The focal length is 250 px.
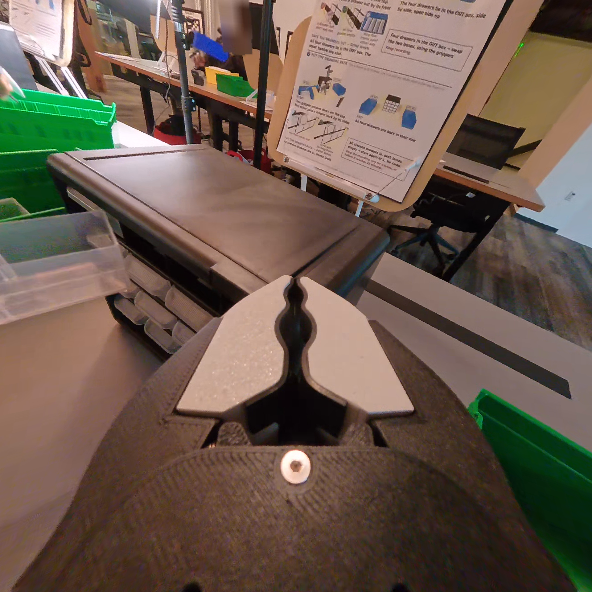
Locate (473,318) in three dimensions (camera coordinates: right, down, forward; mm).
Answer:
(376, 47, 525)

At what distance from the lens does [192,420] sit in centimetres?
6.2

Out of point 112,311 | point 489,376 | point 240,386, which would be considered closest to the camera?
point 240,386

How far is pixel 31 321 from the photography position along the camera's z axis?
1.058ft

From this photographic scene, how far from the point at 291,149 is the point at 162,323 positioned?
17.39 inches

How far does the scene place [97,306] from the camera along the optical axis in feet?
1.177

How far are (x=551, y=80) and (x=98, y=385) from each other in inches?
278.60

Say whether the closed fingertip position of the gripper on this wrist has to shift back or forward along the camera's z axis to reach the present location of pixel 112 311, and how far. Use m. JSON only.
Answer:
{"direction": "forward", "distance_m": 0.178}

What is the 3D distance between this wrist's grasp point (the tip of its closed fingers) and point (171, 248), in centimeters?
8.5

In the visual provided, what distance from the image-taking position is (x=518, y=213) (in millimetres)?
3678

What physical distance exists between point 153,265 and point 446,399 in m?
0.223

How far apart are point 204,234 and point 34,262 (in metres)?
0.092

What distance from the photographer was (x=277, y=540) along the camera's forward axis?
4.1 cm

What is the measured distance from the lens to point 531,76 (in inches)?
170.68

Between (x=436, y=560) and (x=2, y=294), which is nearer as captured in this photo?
(x=436, y=560)

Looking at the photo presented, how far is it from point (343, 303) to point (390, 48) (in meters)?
0.500

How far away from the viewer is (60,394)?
27.1 cm

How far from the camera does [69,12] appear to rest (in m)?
0.706

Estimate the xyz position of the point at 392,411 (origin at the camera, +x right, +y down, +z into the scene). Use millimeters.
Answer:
(25, 30, 64)

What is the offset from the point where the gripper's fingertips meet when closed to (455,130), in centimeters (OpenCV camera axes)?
(24.8, -24.8, 24.0)

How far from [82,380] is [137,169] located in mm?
243

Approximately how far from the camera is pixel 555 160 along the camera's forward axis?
128.90 inches

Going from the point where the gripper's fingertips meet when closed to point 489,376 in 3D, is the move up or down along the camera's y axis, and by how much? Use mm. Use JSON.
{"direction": "down", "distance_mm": 144}

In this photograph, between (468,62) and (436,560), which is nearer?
(436,560)

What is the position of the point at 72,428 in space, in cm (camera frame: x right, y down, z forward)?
(-22.6, 13.4, 25.1)

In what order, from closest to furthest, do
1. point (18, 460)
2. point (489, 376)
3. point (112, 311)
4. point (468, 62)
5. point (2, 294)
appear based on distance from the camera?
point (2, 294) → point (18, 460) → point (112, 311) → point (468, 62) → point (489, 376)

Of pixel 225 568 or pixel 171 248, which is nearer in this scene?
pixel 225 568
